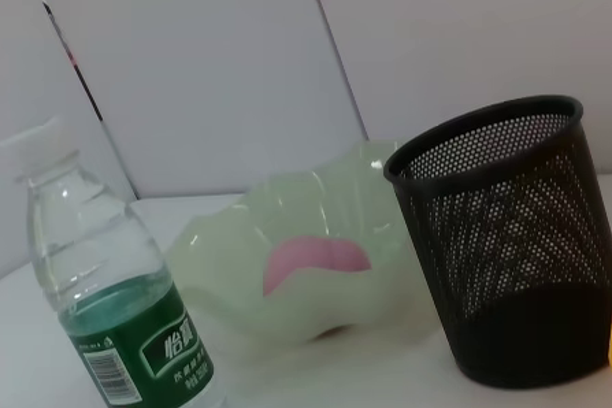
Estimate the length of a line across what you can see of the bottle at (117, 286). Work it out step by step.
True size ≈ 5.8 cm
Edges: (57, 316), (165, 263)
Size in pixels = √((165 − 57)² + (316 − 263)²) = 120 px
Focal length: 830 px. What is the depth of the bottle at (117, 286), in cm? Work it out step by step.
Depth = focal length × true size / size in pixels = 830 × 5.8 / 120 = 40.1 cm
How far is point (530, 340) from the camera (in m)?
0.348
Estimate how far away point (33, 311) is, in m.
0.755
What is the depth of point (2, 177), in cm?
91.1
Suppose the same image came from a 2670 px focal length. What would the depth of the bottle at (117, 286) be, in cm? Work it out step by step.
Depth = focal length × true size / size in pixels = 2670 × 5.8 / 120 = 129.1 cm
